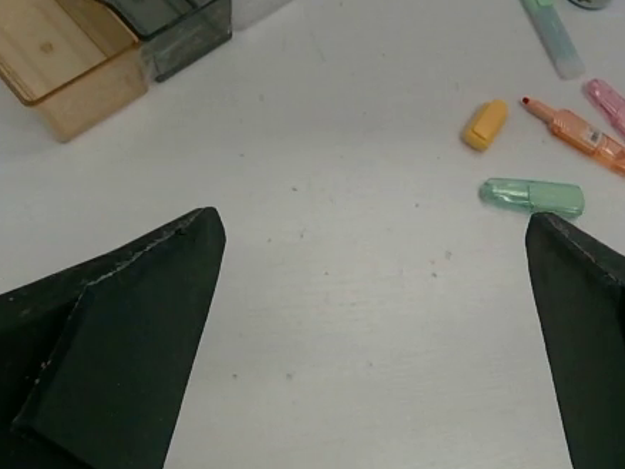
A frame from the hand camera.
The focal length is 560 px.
The actual length of the green stick is close to 8.9 cm.
The span of the green stick from edge to edge is 2.8 cm.
